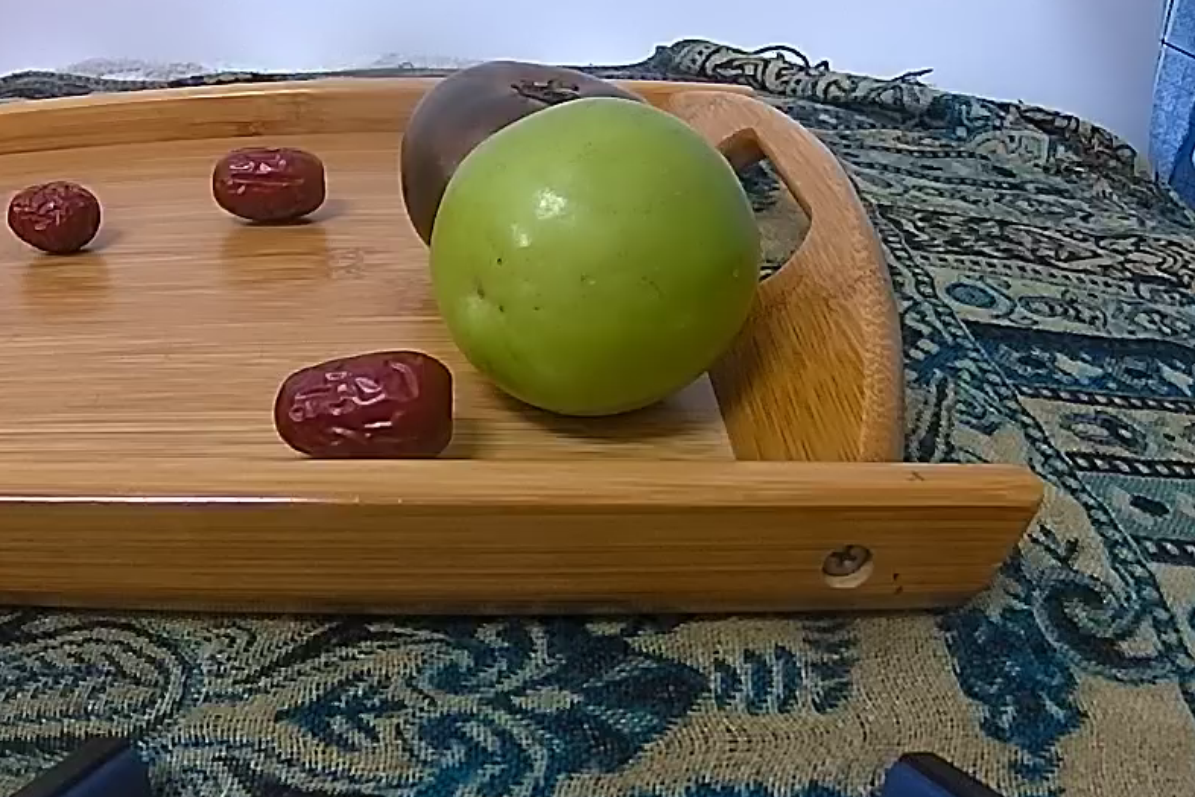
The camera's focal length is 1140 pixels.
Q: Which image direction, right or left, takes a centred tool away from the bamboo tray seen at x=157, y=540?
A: right
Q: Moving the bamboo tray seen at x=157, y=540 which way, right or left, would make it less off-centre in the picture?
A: right
